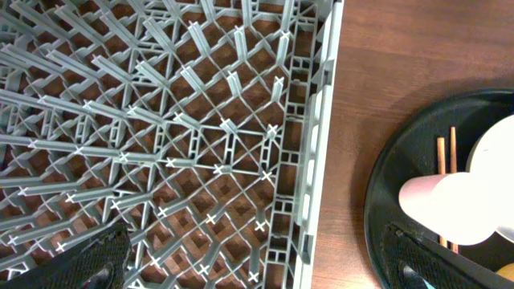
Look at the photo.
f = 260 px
Q1. For alignment with the pink cup at 450,204, is a rightward move of the end effector required?
1. No
2. Yes
A1. 2.

Q2. Does the TCP fall short of the pink cup at 450,204 after 0.096 m along its heading?
1. Yes
2. No
A2. 1.

